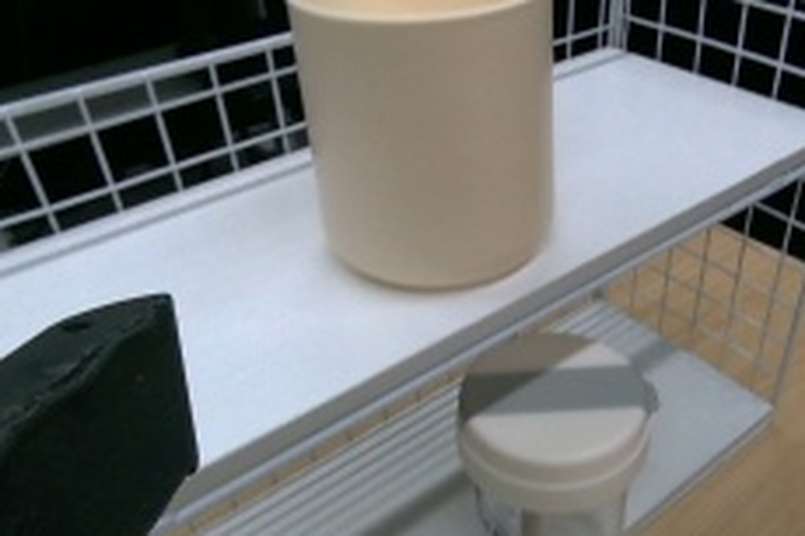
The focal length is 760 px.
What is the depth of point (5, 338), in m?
0.24
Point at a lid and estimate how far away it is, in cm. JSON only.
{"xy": [554, 394], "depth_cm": 31.8}
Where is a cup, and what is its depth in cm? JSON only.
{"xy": [421, 19], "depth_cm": 19.9}
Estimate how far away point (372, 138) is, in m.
0.22
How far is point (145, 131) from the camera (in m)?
2.08
